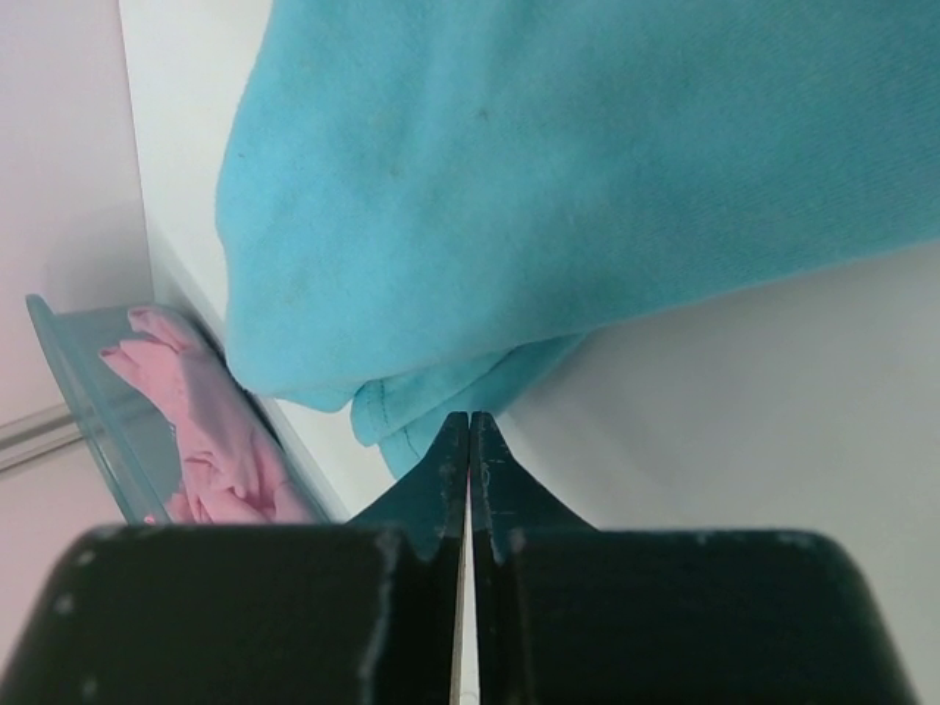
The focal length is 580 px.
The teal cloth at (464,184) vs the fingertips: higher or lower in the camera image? higher
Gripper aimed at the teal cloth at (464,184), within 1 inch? no
